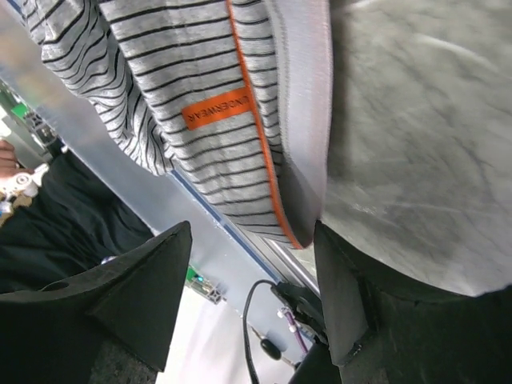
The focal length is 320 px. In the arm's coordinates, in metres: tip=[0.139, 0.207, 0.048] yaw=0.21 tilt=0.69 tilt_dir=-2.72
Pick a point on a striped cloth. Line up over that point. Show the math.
Striped cloth: pixel (146, 59)
Where the gripper would land: (258, 220)
Error right in the picture ~ -0.051 m
Error up in the picture ~ 0.066 m
Picture right, in the arm's axes = (cos(yaw), sin(yaw)) = (cos(0.21), sin(0.21)) = (0.978, 0.208)
Picture up, in the arm's axes = (-sin(yaw), cos(yaw)) = (-0.208, 0.978)
Move = error right * picture right + error up * picture up = -0.051 * (0.978, 0.208) + 0.066 * (-0.208, 0.978) = (-0.064, 0.054) m
Goal = tip + move = (0.139, 0.207) + (-0.064, 0.054) = (0.075, 0.261) m
Length of the move = sqrt((-0.064)**2 + 0.054**2) = 0.084 m
Lined up before the move (within 0.02 m)? 0.084 >= 0.02, so no
